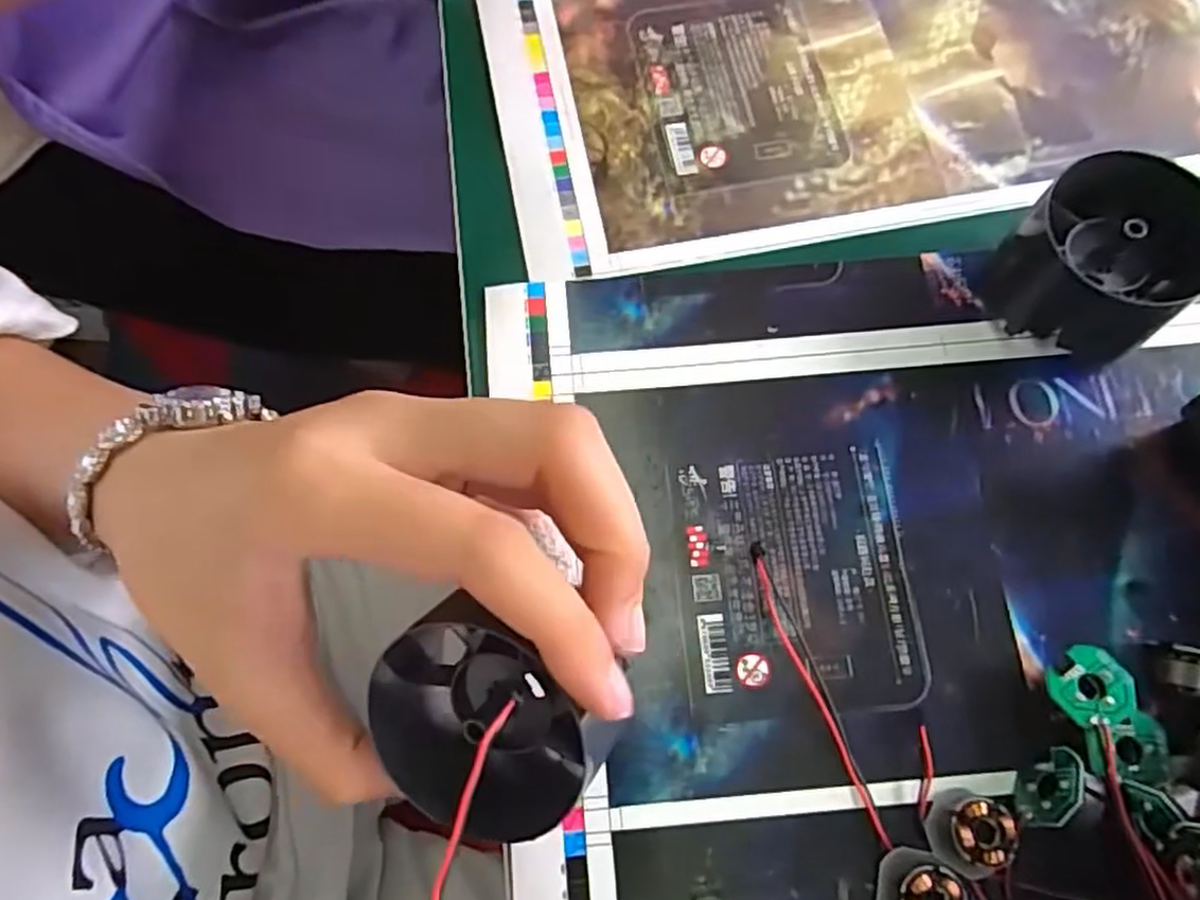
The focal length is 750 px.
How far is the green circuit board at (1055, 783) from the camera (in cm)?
19.0
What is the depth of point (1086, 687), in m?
0.194
